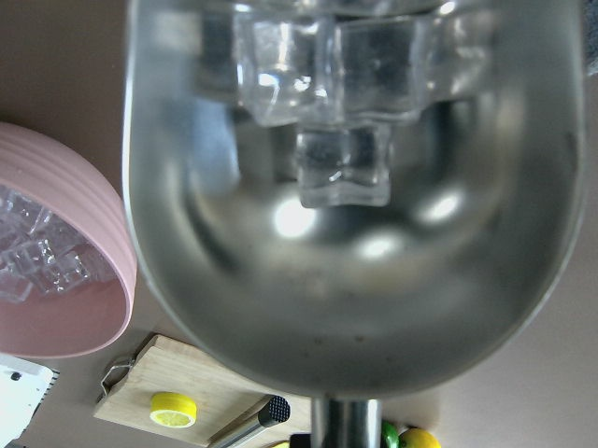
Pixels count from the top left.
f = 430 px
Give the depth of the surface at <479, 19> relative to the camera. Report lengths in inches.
It's roughly 5.0 inches from the lens.
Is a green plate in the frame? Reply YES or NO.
NO.
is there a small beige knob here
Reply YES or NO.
NO.
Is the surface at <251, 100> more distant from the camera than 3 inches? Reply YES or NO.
YES.
